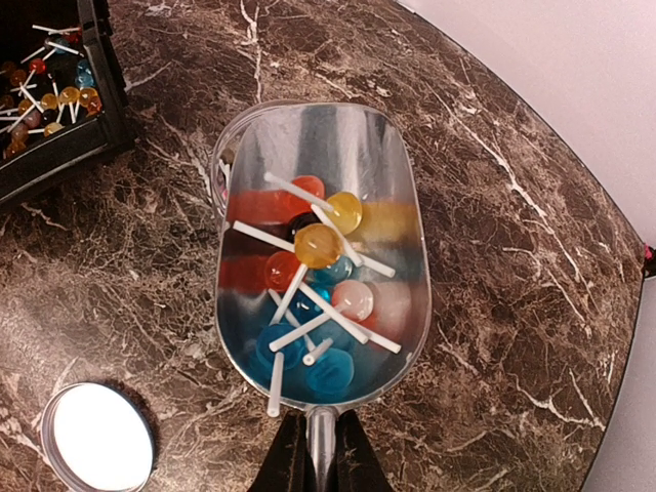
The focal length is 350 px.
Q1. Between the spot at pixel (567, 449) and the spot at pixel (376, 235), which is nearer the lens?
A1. the spot at pixel (376, 235)

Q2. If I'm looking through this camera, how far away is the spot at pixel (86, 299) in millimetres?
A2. about 212 mm

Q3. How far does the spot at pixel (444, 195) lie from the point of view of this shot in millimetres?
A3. about 304 mm

